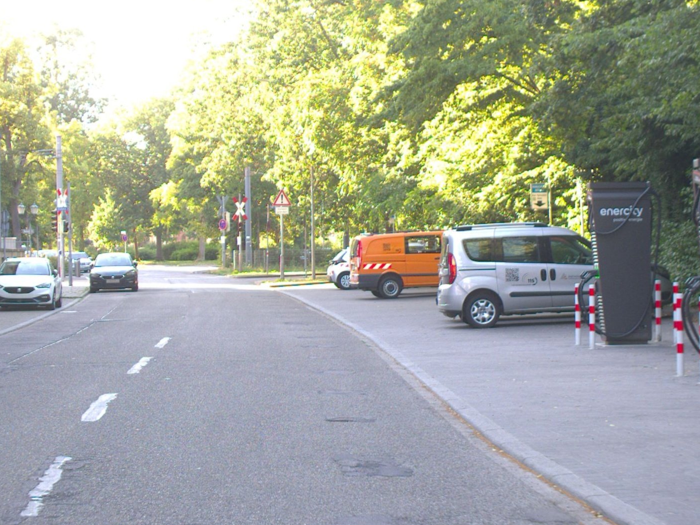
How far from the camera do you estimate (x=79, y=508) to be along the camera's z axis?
34.0 ft

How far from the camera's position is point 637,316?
2494cm

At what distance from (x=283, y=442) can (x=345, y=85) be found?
171 ft

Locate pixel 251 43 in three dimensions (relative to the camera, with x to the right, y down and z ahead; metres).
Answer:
(-4.34, -9.58, 75.50)

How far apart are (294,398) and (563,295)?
1425 cm

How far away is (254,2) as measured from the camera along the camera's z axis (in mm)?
76809

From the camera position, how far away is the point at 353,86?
64.6 m

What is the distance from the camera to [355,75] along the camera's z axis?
6587cm

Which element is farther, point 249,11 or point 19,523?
point 249,11

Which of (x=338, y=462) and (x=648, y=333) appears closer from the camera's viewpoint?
(x=338, y=462)

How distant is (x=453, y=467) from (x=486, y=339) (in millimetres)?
16079

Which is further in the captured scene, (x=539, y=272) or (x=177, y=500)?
(x=539, y=272)

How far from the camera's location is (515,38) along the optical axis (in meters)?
44.2

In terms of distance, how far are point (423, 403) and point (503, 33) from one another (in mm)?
28091

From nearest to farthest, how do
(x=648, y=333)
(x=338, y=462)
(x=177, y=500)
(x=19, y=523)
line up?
(x=19, y=523) < (x=177, y=500) < (x=338, y=462) < (x=648, y=333)

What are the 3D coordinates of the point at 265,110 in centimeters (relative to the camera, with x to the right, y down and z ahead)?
(-388, -695, 7906)

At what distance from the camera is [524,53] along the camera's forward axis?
41862 mm

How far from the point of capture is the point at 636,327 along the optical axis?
2496 centimetres

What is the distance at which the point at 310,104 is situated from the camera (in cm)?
6639

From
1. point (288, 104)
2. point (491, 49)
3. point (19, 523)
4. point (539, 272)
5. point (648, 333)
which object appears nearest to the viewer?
point (19, 523)

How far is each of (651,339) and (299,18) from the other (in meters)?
49.2

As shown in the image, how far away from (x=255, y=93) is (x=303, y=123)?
24.4 ft

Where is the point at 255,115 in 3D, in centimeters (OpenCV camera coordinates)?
(-427, -661, 7763)
